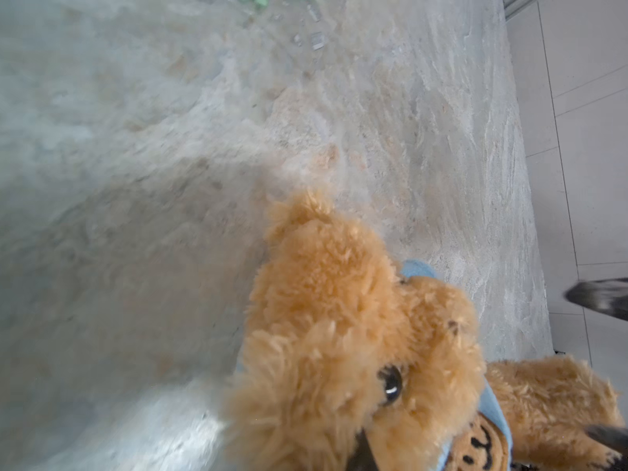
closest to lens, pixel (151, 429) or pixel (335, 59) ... Pixel (151, 429)
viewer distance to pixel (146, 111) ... 14.7 cm
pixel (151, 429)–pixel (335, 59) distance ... 27.7 cm
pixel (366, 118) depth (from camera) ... 25.5 cm
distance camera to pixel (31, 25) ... 12.7 cm
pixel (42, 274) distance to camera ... 11.5 cm
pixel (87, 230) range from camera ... 12.6 cm
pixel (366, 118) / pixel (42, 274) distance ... 24.7 cm
